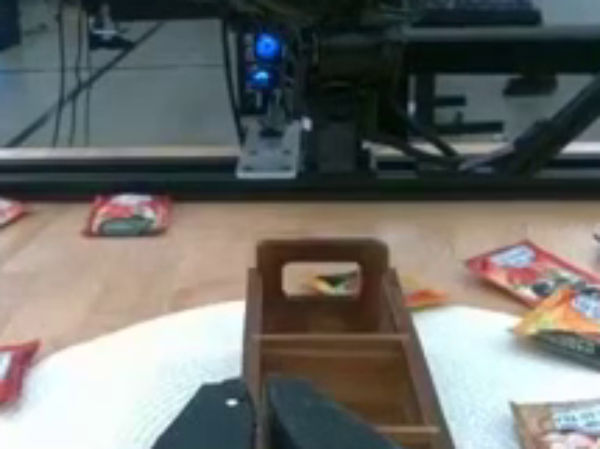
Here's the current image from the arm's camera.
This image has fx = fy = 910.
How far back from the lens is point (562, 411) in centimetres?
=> I'd say 42.7 cm.
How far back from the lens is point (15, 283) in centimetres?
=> I'd say 58.3 cm.
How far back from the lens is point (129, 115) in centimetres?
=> I'd say 338.2 cm.
